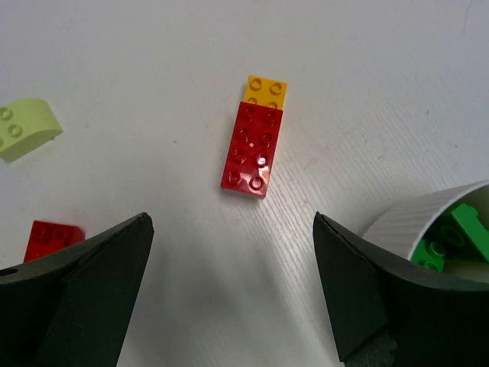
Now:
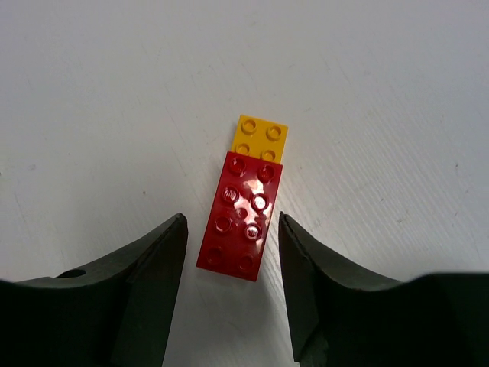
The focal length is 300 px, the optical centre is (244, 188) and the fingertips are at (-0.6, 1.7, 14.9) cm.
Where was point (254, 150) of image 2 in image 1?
[261, 102]
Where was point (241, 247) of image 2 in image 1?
[253, 170]
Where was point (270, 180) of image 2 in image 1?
[273, 122]
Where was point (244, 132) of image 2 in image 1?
[252, 89]
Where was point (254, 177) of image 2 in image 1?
[261, 120]
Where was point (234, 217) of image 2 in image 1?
[247, 149]
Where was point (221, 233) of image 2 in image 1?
[237, 161]
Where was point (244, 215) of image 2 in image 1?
[254, 147]
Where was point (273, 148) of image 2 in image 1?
[275, 100]
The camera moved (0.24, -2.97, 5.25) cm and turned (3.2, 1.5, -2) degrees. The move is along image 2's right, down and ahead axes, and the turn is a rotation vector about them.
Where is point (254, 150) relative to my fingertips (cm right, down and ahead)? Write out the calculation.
In image 1: (261, 102)
Lens distortion: small
With the camera's turn undone = (261, 102) rotated by (-3.2, -1.5, 2) degrees = (256, 120)
Disparity in y = 120 - 150 = -30 px
Pixels from centre = 120 - 188 = -68 px
Depth = (focal length · move down - pixels from centre · move ahead) / disparity = (300 · (-2.97) - (-68) · 5.25) / (-30) = (-891 - (-357)) / (-30) = -534 / (-30) = 17.8 cm
Right of the camera = (x - centre x) · depth / focal length = (254 - 244) · 17.8 / 300 = 0.6 cm
Down from the camera = (y - centre y) · depth / focal length = (150 - 188) · 17.8 / 300 = -2.3 cm
Offset = (right, down, depth) - fingertips = (0.6, -2.3, 17.8) - (-0.6, 1.7, 14.9) = (1.2, -4.0, 2.9) cm
Between the fingers? no
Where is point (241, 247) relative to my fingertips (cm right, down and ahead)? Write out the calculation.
In image 1: (253, 170)
Lens distortion: small
With the camera's turn undone = (253, 170) rotated by (-3.2, -1.5, 2) degrees = (245, 187)
Disparity in y = 187 - 247 = -60 px
Pixels from centre = 187 - 188 = -1 px
Depth = (focal length · move down - pixels from centre · move ahead) / disparity = (300 · (-2.97) - (-1) · 5.25) / (-60) = (-891 - (-5.25)) / (-60) = -885.75 / (-60) = 14.8 cm
Right of the camera = (x - centre x) · depth / focal length = (241 - 244) · 14.8 / 300 = -0.1 cm
Down from the camera = (y - centre y) · depth / focal length = (247 - 188) · 14.8 / 300 = 2.9 cm
Offset = (right, down, depth) - fingertips = (-0.1, 2.9, 14.8) - (-0.6, 1.7, 14.9) = (0.5, 1.2, -0.1) cm
Between the fingers? yes
